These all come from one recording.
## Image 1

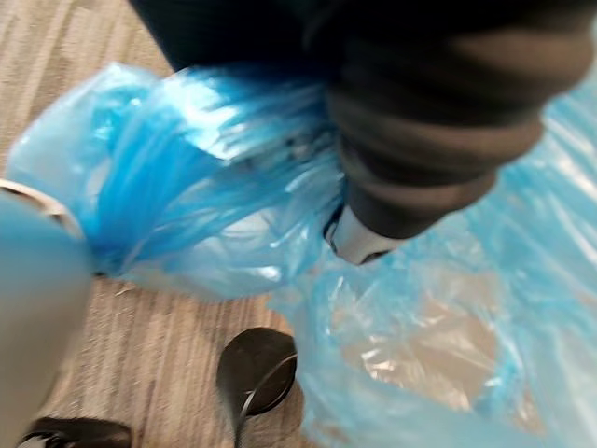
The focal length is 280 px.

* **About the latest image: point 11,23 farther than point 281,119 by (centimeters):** 40.6
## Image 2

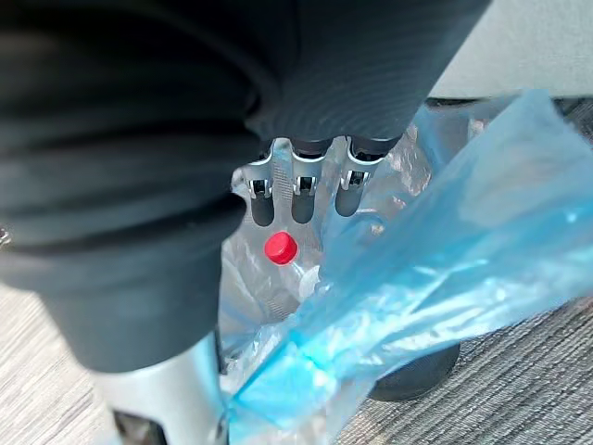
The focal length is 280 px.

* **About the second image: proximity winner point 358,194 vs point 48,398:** point 358,194
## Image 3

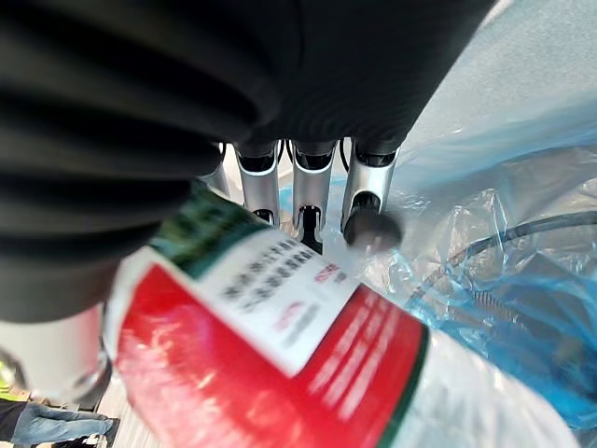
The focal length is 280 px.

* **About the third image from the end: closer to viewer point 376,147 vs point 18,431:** point 376,147
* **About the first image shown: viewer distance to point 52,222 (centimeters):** 9.3
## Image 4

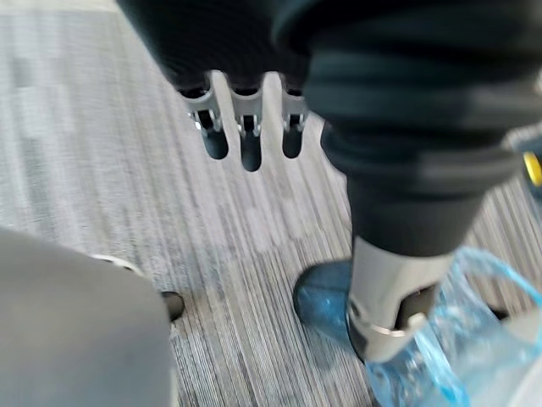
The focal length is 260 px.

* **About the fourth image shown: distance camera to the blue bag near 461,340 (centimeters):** 43.2
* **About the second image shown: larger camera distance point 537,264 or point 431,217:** point 431,217
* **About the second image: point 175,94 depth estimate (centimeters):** 4.5
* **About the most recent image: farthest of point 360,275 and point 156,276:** point 156,276
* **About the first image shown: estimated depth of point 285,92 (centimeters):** 7.8
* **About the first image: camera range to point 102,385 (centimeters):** 48.1
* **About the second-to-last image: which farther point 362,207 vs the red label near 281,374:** point 362,207
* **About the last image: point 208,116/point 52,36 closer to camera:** point 208,116
